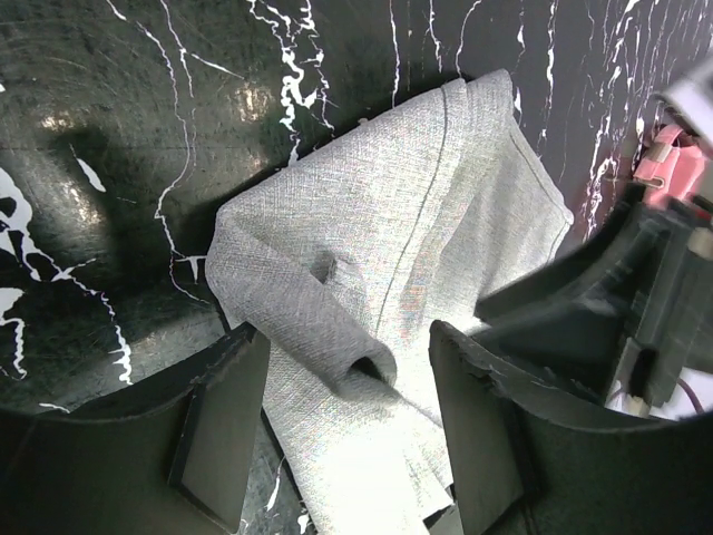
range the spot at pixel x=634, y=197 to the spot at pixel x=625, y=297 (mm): 95
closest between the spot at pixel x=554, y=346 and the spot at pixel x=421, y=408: spot at pixel x=554, y=346
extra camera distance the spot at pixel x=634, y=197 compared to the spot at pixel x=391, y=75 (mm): 53
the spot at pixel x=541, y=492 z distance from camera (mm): 67
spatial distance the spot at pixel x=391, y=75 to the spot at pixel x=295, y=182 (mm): 67
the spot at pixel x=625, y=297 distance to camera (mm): 168
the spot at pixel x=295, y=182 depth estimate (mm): 155
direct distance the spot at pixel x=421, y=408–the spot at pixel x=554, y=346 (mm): 113
